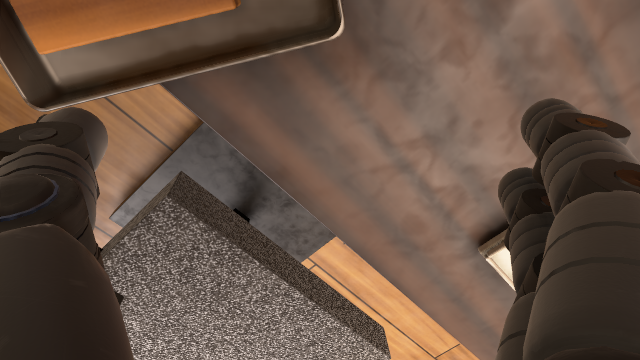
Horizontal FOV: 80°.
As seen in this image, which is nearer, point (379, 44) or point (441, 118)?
point (379, 44)

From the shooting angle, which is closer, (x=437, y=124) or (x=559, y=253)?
(x=559, y=253)

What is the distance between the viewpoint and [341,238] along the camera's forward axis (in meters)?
0.339

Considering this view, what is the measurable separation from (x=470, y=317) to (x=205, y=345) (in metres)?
0.539

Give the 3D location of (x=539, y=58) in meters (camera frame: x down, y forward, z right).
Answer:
(-0.086, 0.270, 0.156)

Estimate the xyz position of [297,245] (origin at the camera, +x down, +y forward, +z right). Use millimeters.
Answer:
(213, 1239, -73)

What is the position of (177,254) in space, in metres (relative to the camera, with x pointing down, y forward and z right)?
(0.123, 0.627, -0.234)

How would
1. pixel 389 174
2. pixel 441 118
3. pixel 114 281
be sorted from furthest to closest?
pixel 114 281, pixel 389 174, pixel 441 118

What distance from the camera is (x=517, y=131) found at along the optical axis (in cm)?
29.7

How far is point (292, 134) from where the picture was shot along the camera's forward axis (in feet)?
0.944

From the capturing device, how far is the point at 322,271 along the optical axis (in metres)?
1.367

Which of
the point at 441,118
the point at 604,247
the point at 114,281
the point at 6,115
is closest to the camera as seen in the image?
the point at 604,247

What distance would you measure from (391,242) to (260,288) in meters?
0.395

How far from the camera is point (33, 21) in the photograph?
0.214m

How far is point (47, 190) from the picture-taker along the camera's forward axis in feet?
0.284

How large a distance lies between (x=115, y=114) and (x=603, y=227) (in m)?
1.167

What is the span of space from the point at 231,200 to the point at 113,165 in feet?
1.173

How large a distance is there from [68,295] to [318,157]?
240 millimetres

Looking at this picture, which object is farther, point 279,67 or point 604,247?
point 279,67

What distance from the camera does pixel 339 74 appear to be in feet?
0.878

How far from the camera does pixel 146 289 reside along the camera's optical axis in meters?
0.660

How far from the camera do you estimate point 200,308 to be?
0.690 m
